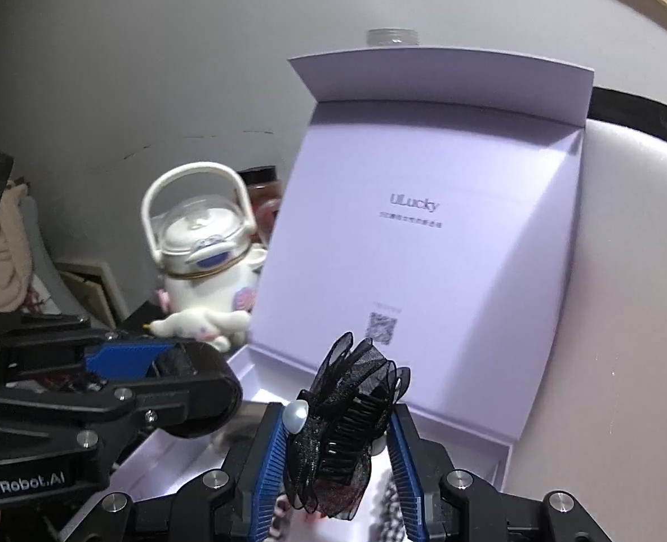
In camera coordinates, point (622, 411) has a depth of 10.6 centimeters.
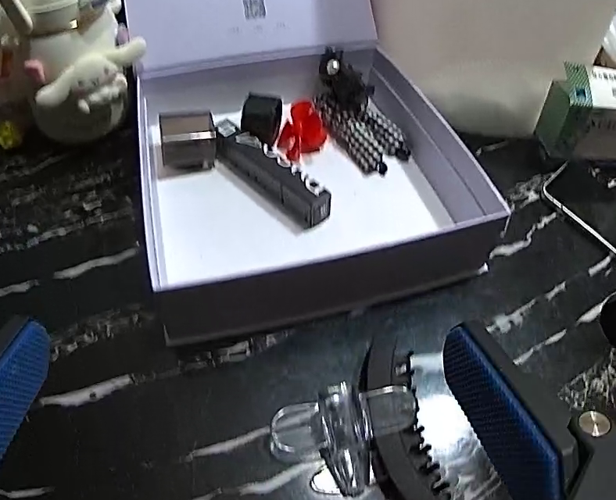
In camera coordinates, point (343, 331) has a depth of 29.8 centimeters.
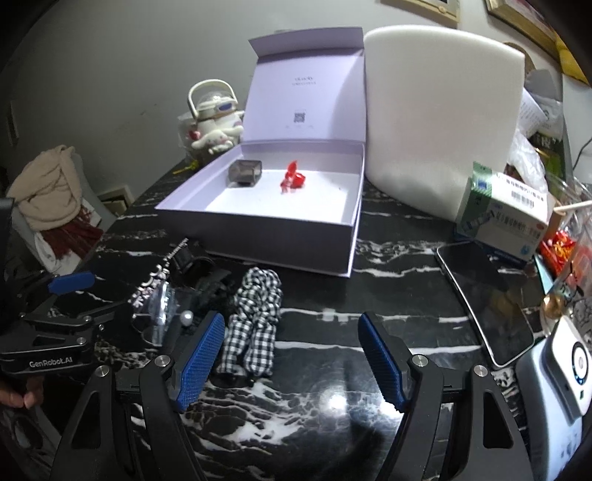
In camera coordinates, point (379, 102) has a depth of 26.2 centimeters.
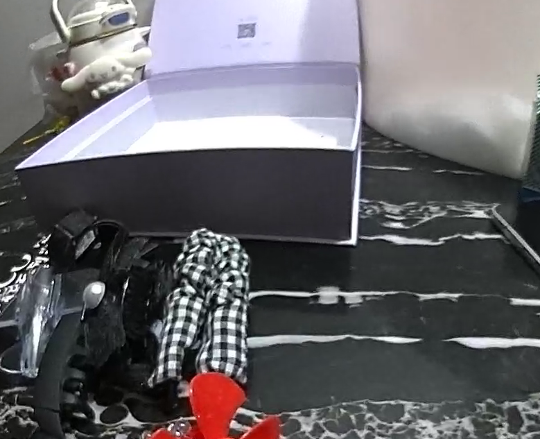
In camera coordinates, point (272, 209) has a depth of 24.1 centimeters.
